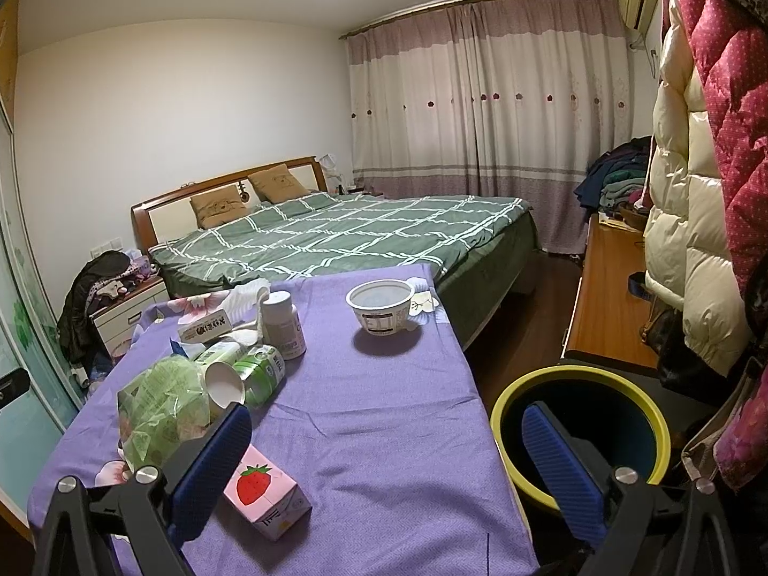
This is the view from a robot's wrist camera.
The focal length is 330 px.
Of the wooden cabinet and the white bottle, the more remote from the camera is the wooden cabinet.
Of the pink strawberry milk carton near 266,494 and the flat carton near 205,331, nearest the camera position is the pink strawberry milk carton.
The distance from the purple flowered cloth near 389,393 to the wooden cabinet near 609,302 is 78.7 cm.
From where the picture was taken, the crumpled green plastic bag is about 23.4 cm away.
